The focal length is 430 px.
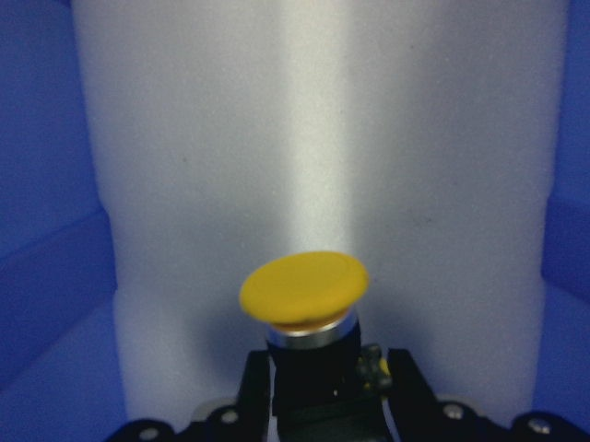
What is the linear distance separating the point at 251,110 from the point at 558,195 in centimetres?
11.9

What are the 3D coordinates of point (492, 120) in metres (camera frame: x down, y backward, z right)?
(-0.038, -0.159, 0.073)

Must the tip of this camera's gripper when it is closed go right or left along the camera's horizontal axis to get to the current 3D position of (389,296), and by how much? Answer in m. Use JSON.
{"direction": "right", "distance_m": 0.026}

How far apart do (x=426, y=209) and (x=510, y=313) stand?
57mm

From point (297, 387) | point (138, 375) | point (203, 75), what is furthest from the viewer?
point (138, 375)

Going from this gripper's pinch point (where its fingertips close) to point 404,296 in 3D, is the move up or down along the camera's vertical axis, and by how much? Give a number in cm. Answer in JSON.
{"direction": "up", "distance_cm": 2.7}

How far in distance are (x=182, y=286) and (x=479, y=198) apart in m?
0.12

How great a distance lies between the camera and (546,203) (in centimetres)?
16.6

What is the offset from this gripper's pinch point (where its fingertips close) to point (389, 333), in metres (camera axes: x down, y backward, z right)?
(-0.011, -0.018, 0.027)

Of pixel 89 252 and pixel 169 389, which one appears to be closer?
pixel 89 252

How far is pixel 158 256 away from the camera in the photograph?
16.9 cm

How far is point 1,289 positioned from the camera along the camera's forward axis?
108mm

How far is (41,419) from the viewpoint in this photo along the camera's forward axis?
124mm

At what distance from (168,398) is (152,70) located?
0.13 m

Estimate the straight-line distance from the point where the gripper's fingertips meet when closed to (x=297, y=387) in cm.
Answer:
3.1

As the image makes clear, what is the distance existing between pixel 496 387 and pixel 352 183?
109 millimetres

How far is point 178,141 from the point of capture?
16.0cm

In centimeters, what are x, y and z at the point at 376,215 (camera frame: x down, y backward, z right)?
(-0.2, -16.8, 3.1)

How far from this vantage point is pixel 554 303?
0.546ft

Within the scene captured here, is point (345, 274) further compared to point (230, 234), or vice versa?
point (230, 234)

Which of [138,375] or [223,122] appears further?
[138,375]

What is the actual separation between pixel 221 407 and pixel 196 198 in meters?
0.08

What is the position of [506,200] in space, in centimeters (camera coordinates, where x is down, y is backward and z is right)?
(-0.8, -16.6, 8.1)

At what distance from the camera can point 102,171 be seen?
16.1 centimetres

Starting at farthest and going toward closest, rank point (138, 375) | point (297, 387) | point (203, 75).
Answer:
point (138, 375) > point (203, 75) > point (297, 387)

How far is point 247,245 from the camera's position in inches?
6.67

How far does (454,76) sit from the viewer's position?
15.6 centimetres
